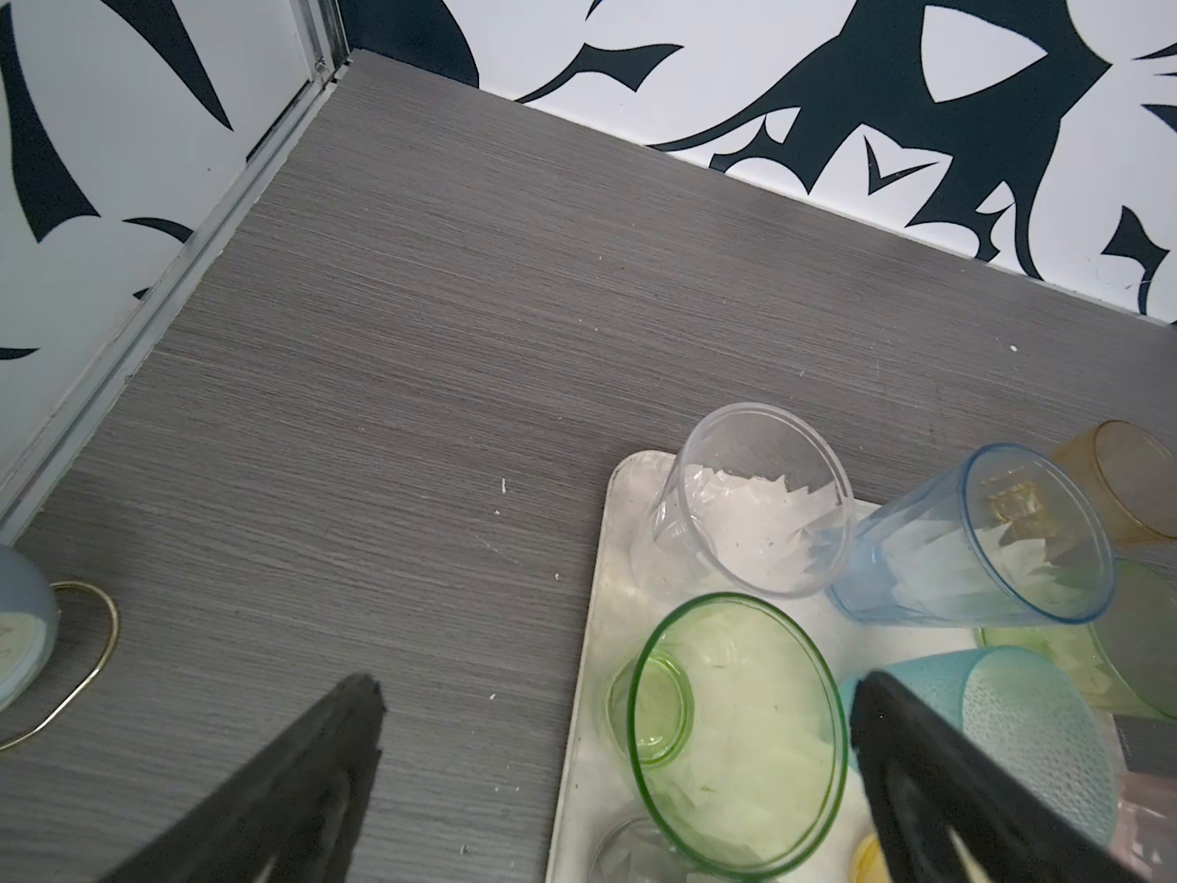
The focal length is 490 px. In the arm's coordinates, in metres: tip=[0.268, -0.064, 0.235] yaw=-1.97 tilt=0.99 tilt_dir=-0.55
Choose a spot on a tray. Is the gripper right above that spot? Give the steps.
Tray: pixel (597, 801)
Where the gripper would land: (522, 712)
Offset right in the image ≈ 0.044 m
Offset up in the image ≈ -0.040 m
Image right, in the arm's axes = (cos(yaw), sin(yaw)) = (cos(-1.97), sin(-1.97)) = (-0.389, -0.921)
Image up, in the arm's axes = (-sin(yaw), cos(yaw)) = (0.921, -0.389)
Move = offset right × image right + offset up × image up = 0.044 × (-0.389, -0.921) + (-0.040) × (0.921, -0.389) = (-0.054, -0.025) m
Target = tip + move = (0.268, -0.064) + (-0.054, -0.025) = (0.214, -0.089) m
Length of the move = √((-0.054)² + (-0.025)²) = 0.060 m
Lined up (within 0.02 m)? 0.060 ≥ 0.02, so no
